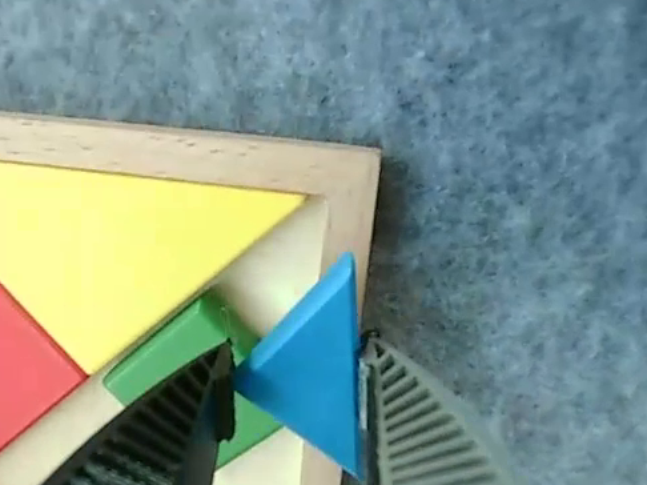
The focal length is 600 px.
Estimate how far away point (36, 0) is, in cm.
12.6
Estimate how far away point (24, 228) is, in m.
0.134
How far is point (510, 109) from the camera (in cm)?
11.6
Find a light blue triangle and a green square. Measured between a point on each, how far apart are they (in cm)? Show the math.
Light blue triangle: at (297, 373), depth ≈ 11.6 cm
Green square: at (207, 323), depth ≈ 13.3 cm
Difference across the image ≈ 2.1 cm
Depth difference = 13.3 − 11.6 = 1.7 cm
Total distance = √(difference across the image² + depth difference²) = √(2.1² + 1.7²) = 2.7 cm
